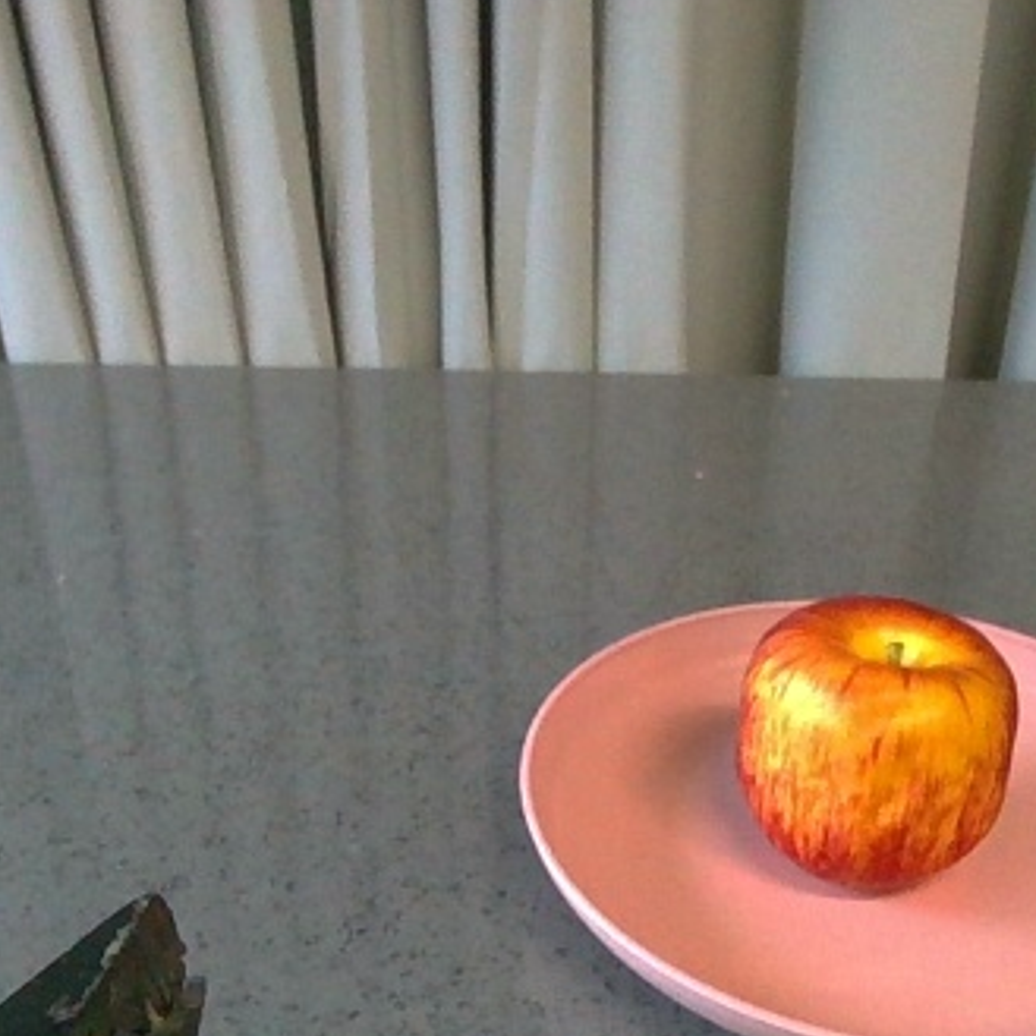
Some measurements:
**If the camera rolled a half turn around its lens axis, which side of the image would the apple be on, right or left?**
Left

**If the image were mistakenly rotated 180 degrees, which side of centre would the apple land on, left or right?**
Left

